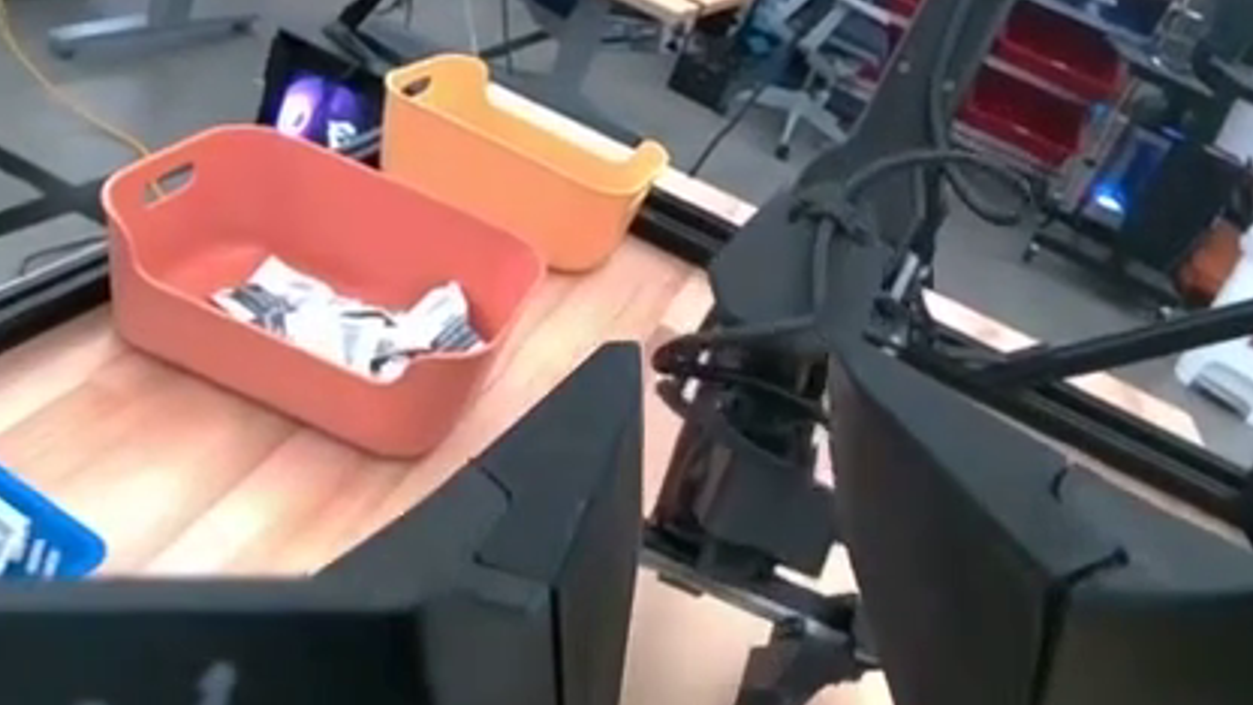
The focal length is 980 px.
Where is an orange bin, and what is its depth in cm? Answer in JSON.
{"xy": [239, 197], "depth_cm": 56.2}
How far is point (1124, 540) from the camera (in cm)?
6.2
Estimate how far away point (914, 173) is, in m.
0.45
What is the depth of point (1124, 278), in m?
4.00
